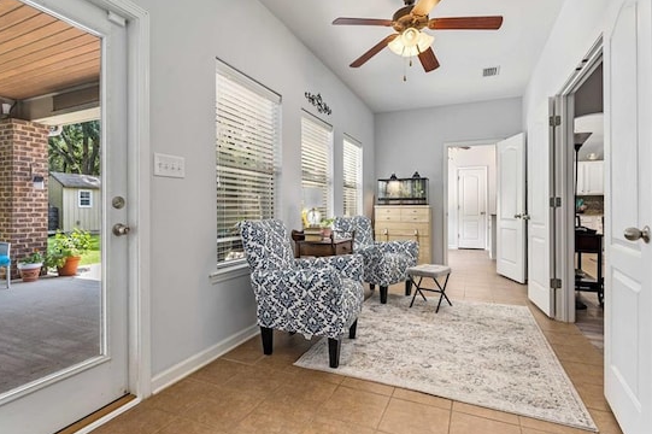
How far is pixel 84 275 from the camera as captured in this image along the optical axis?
5.77ft

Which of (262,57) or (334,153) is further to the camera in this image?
(334,153)

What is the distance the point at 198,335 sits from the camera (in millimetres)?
2307

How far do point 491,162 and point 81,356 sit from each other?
9478 mm

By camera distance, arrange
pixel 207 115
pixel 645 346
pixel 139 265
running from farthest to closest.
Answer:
pixel 207 115, pixel 139 265, pixel 645 346

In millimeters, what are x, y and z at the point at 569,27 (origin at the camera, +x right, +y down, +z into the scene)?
(2011, -1573, 2992)

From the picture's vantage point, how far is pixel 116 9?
178cm

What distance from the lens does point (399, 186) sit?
20.3 ft

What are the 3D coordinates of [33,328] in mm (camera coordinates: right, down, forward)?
(-1341, 510, 1565)

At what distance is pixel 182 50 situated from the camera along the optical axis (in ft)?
7.26

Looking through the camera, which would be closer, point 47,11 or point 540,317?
point 47,11

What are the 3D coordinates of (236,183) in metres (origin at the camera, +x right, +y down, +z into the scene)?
(-0.73, -0.27, 2.85)

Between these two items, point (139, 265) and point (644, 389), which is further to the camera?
point (139, 265)

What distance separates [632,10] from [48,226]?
9.11 ft

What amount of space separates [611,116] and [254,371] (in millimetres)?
2417

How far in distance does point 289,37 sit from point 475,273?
14.7 feet

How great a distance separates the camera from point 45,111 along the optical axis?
1632 mm

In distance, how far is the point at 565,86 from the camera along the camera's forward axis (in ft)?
10.3

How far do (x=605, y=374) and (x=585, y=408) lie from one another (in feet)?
0.70

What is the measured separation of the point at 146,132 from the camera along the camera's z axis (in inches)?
75.7

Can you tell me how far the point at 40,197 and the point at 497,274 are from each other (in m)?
5.74

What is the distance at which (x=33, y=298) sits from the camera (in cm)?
159

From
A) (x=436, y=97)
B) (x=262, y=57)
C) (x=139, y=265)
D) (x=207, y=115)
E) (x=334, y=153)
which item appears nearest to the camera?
(x=139, y=265)
